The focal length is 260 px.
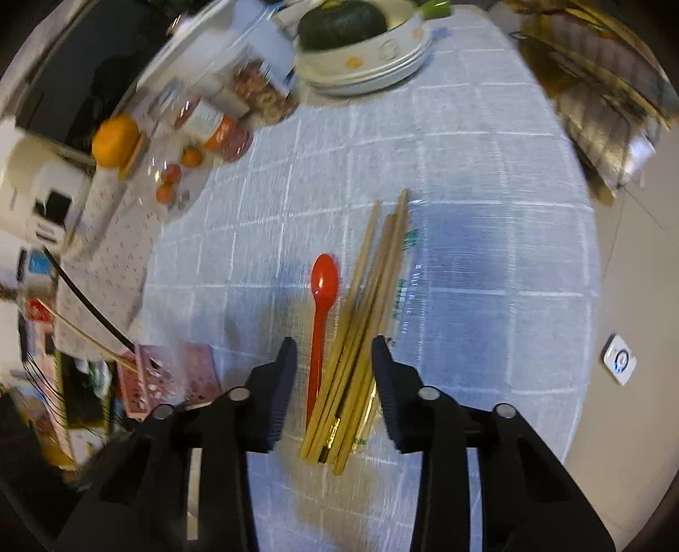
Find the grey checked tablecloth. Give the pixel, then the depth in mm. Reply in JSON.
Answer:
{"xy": [488, 255], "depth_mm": 172}

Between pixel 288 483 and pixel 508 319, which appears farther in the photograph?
pixel 288 483

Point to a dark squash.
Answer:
(342, 27)

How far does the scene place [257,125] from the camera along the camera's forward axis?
12.52 inches

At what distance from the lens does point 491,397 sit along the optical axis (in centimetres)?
15.3

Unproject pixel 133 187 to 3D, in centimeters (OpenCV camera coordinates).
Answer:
(-31.3, -14.5, 29.6)

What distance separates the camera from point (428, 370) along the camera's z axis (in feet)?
0.59

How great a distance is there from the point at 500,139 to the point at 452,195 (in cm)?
7.9

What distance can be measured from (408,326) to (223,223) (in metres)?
0.25

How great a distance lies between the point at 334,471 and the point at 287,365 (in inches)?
6.32

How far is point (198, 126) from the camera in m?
0.24

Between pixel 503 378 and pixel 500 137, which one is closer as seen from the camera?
pixel 503 378

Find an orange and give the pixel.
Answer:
(115, 140)

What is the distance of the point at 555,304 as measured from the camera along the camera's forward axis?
0.14 meters

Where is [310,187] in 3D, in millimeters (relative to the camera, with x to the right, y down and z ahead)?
(-24, -95, 254)

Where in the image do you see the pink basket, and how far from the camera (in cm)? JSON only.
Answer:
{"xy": [170, 374], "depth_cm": 21.4}

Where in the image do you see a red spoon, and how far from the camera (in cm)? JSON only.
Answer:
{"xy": [323, 297], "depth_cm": 21.6}

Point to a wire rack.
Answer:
[603, 77]

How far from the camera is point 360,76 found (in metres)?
0.21

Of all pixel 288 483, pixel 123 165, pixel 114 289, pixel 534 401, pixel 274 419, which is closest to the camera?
pixel 274 419

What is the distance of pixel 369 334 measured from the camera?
0.635 ft

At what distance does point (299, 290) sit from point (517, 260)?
0.620ft

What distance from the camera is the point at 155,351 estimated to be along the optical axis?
209mm
